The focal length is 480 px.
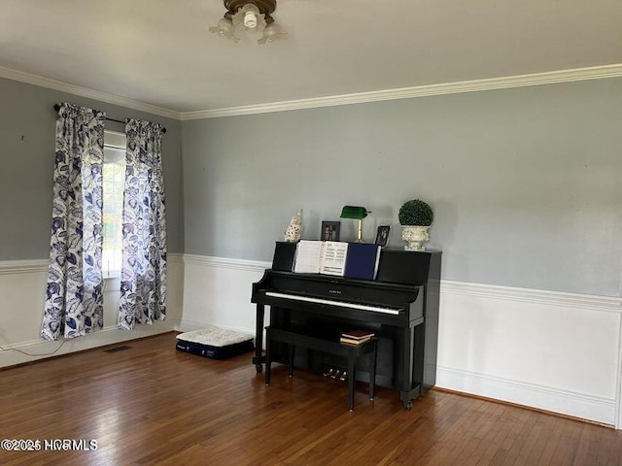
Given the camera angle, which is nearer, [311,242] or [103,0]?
[103,0]

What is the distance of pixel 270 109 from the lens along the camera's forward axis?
187 inches

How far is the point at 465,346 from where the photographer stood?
3762 millimetres

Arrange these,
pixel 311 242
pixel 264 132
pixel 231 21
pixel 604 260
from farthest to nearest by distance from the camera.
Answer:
pixel 264 132 → pixel 311 242 → pixel 604 260 → pixel 231 21

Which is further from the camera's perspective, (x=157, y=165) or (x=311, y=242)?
(x=157, y=165)

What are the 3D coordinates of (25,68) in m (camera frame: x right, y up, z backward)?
(-2.25, 1.30, -3.82)

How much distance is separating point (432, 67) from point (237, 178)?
2366mm

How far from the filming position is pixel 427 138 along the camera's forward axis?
393 centimetres

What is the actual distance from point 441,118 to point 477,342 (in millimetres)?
1775

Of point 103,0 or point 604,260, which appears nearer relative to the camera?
point 103,0

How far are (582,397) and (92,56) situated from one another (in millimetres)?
4194

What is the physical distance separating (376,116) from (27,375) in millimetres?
3551

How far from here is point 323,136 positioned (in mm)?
4461

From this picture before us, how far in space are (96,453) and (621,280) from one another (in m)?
3.42

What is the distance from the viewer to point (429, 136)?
12.9 feet

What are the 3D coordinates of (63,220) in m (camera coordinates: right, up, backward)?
(-2.14, 0.10, -4.18)

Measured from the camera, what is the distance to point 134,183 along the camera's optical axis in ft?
15.7

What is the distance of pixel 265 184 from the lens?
15.9 feet

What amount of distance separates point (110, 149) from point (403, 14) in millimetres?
3295

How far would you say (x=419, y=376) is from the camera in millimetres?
3656

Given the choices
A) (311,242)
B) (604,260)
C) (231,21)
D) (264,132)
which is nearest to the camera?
(231,21)

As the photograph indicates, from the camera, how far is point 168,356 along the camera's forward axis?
4.48 meters

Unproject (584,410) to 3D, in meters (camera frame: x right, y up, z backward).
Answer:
(1.88, -1.22, -3.32)
